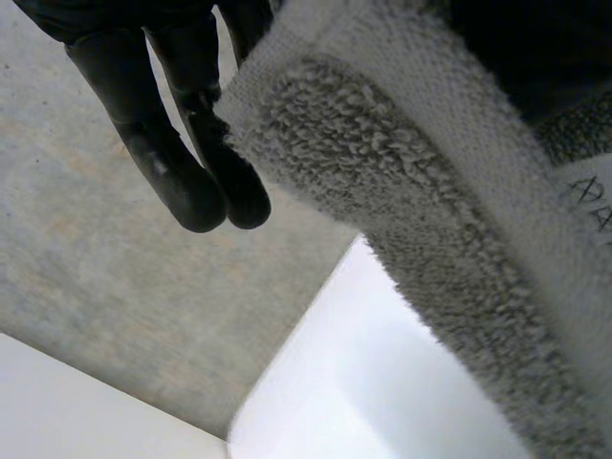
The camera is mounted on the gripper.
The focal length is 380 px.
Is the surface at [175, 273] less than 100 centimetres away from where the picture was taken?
Yep.
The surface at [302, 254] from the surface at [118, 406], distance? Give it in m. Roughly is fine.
0.38 metres.
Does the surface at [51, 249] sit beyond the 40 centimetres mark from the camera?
Yep.
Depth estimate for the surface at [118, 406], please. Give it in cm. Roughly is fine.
56 centimetres.
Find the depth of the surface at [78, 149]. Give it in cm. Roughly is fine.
55 centimetres.
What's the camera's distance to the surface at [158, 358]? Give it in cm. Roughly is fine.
62 centimetres.
